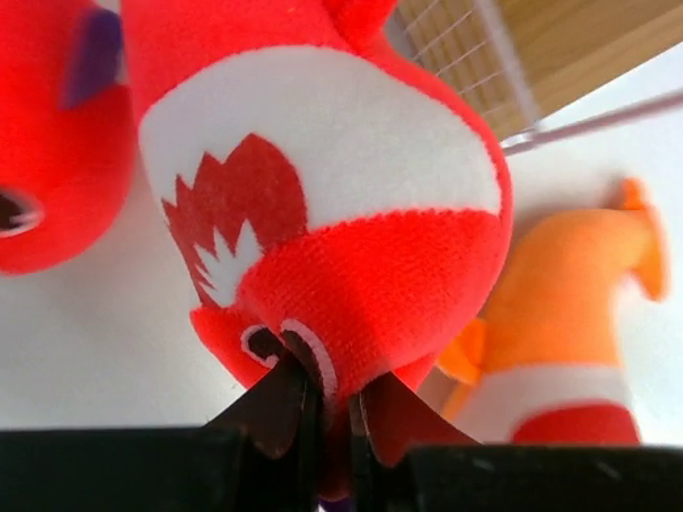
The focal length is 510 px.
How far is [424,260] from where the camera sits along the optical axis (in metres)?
0.097

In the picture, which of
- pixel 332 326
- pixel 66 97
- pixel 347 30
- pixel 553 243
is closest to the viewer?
pixel 332 326

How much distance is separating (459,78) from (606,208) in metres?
0.118

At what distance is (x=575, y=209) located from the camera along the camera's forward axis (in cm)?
29.2

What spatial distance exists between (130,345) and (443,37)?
21.4cm

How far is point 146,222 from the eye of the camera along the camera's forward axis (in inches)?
9.52

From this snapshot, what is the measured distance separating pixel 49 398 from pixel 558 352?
0.238m

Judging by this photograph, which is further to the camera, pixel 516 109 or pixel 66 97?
pixel 516 109

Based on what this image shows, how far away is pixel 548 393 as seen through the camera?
0.720 feet

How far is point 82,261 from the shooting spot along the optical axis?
0.778 feet

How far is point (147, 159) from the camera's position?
0.437ft

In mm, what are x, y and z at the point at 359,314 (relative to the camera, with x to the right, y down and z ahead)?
(3, 11, 95)

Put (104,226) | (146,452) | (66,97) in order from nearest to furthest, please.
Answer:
1. (146,452)
2. (66,97)
3. (104,226)

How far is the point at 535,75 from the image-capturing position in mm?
267

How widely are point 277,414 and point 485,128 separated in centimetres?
7.3

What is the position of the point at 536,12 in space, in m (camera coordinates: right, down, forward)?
(0.099, -0.123, 0.264)

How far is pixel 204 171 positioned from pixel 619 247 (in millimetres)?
222

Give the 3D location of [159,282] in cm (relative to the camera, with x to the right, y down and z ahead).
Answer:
(-8.8, 1.3, 24.6)

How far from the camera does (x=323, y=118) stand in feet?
0.347

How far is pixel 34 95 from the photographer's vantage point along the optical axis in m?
0.154

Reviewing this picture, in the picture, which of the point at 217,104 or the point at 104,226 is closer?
the point at 217,104

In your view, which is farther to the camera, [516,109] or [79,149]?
[516,109]
